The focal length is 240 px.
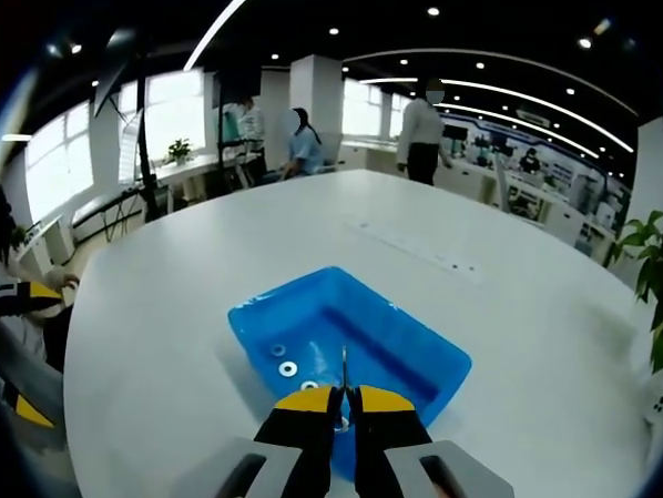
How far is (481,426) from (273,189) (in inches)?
31.15

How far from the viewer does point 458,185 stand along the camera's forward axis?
210.2 centimetres

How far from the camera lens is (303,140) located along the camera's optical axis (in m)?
1.926

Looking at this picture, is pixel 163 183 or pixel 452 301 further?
pixel 163 183

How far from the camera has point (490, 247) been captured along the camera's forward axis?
1.392 feet

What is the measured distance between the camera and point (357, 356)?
20.4cm

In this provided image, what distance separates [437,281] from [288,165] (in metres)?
1.988

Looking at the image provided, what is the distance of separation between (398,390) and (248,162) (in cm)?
241.5

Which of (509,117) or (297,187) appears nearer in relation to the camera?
(297,187)

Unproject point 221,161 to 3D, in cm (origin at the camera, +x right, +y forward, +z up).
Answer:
(-82.9, 154.8, 67.3)

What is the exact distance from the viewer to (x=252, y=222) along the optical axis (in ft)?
1.628

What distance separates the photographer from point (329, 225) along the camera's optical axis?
0.479 m

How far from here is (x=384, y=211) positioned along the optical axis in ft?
1.874

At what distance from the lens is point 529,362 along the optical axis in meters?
0.176

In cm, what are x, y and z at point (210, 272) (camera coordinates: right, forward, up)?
(-18.8, 32.8, -3.2)

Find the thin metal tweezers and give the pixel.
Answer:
(345, 372)

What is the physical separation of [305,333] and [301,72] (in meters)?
4.133

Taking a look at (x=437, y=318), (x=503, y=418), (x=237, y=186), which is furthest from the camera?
(x=237, y=186)
